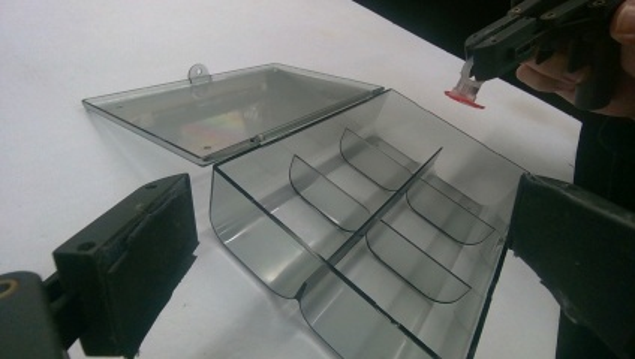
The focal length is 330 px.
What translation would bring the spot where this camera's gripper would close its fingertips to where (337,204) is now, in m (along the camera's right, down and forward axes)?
(0.003, 0.014, 0.100)

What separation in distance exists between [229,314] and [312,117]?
0.118m

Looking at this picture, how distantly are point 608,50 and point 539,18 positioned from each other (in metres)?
0.065

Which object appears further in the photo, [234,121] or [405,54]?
[405,54]

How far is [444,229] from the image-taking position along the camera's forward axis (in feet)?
0.735

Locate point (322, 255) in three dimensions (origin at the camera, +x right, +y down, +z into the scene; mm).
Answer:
(3, 41, 179)

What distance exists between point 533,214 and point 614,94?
0.256m

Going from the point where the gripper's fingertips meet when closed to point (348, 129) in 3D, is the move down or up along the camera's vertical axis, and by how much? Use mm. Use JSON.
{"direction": "up", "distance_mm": 41}

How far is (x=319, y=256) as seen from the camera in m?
0.123

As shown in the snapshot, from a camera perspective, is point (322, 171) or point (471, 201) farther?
point (471, 201)

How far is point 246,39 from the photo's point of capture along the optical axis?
1.211 ft

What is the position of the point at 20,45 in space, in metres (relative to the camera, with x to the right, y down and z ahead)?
(-0.218, -0.099, 0.237)

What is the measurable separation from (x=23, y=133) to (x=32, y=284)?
17.4 centimetres

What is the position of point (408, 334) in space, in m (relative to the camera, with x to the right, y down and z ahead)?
(0.031, 0.053, 0.110)

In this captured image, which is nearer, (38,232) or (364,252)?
(38,232)

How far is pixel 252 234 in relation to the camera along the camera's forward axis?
6.76 inches

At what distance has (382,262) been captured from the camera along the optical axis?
187mm

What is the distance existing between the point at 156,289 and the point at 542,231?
0.088 meters

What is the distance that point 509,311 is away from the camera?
19.2cm

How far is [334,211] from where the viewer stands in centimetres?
20.6

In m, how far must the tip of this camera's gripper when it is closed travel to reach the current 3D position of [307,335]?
0.076

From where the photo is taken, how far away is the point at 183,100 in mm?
245

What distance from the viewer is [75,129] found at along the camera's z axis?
19.3 cm

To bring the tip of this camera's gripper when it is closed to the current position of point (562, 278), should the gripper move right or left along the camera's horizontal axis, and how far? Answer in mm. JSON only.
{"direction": "right", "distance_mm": 42}

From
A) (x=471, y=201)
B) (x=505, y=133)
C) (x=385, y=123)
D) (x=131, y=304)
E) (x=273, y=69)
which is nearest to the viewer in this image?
(x=131, y=304)

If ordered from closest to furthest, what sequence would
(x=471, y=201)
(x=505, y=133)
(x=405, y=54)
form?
(x=471, y=201) < (x=505, y=133) < (x=405, y=54)

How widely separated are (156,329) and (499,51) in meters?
0.224
